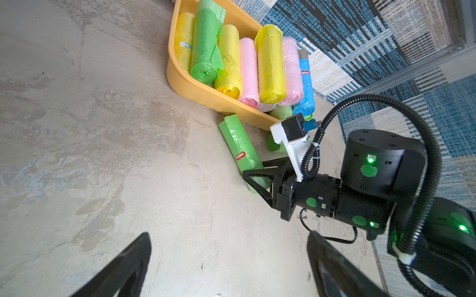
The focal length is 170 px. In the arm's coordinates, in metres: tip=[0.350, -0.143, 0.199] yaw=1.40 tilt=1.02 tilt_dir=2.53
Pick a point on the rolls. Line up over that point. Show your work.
Rolls: pixel (270, 64)
Spot straight below the gripper: (157, 228)
Error right in the image ≈ 0.126 m
Error up in the image ≈ 0.251 m
Image right, in the arm's axes = (cos(yaw), sin(yaw)) = (cos(1.40), sin(1.40)) = (0.170, 0.985)
Image up, in the arm's axes = (-sin(yaw), cos(yaw)) = (-0.985, 0.170)
Move = error right × image right + error up × image up = 0.126 × (0.170, 0.985) + 0.251 × (-0.985, 0.170) = (-0.226, 0.167) m
Target = tip + move = (0.350, -0.143) + (-0.226, 0.167) = (0.124, 0.024) m
Distance to move = √((-0.226)² + 0.167²) = 0.281 m
Lined up to begin with (within 0.02 m)? 0.281 ≥ 0.02, so no
